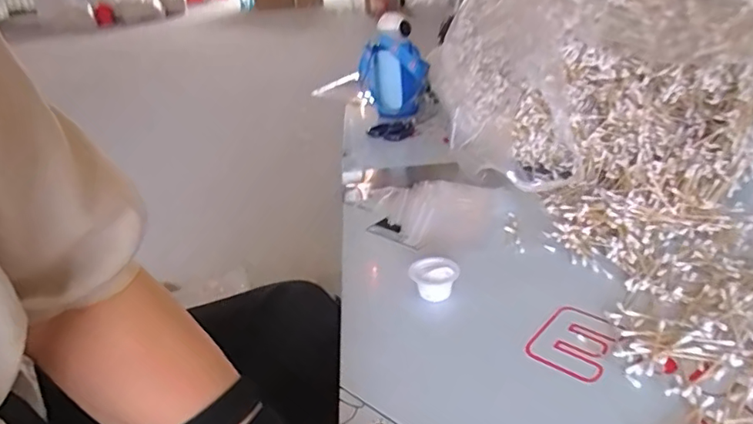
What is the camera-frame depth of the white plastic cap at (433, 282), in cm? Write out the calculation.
Edge pixels: (407, 272), (460, 272)
True size across the view: about 5.9 cm
Apparent size = 460 - 407 = 53 px
Focal length: about 540 px
Distance = focal length * true size / apparent size = 540 * 5.9 / 53 = 60.1 cm
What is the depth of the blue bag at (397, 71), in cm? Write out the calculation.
Edge pixels: (387, 33), (387, 119)
True size across the view: about 19.0 cm
Apparent size = 119 - 33 = 86 px
Distance = focal length * true size / apparent size = 540 * 19.0 / 86 = 119.3 cm
